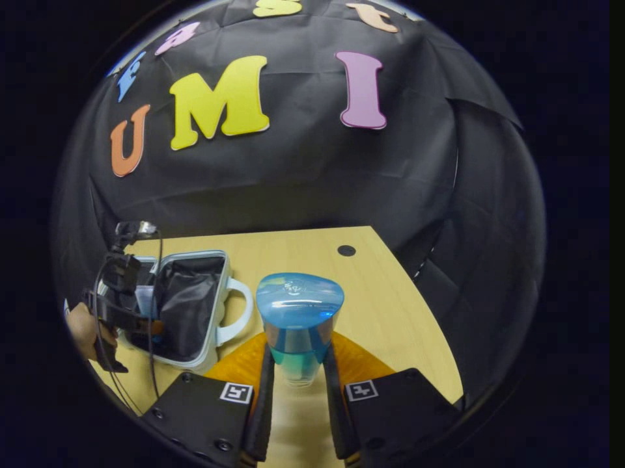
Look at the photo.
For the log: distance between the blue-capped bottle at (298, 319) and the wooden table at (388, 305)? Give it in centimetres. Just about 45.1 cm.
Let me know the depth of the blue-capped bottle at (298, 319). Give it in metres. 0.083 m or so.
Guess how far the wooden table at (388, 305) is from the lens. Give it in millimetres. Around 463 mm.
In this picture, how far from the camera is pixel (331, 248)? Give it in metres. About 0.677 m from the camera.
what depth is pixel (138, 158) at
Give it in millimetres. 566 mm or so.
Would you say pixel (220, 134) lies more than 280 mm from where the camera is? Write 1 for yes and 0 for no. 1
